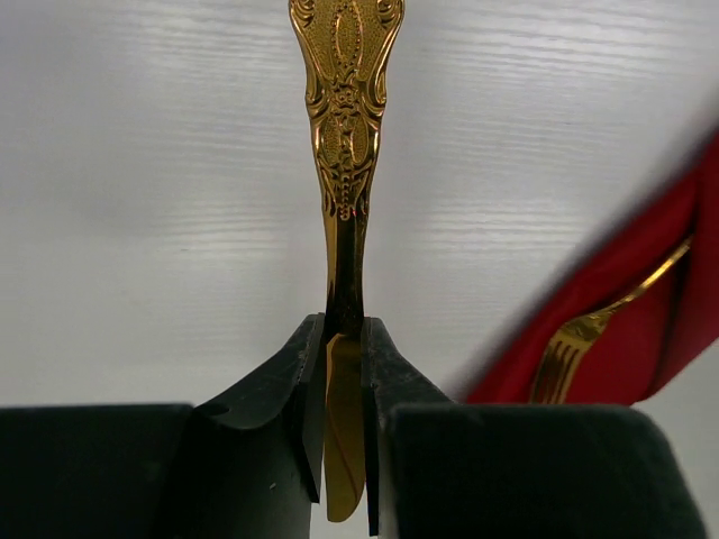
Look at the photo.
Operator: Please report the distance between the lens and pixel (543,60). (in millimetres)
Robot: Maybe 172mm.
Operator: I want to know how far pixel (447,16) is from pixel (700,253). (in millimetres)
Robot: 152mm
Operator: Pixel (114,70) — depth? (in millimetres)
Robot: Roughly 165mm from the viewpoint.
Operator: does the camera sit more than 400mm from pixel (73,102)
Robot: no
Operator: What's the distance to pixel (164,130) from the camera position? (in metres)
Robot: Roughly 0.176m.
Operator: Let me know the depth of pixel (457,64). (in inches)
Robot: Roughly 6.7in from the viewpoint.
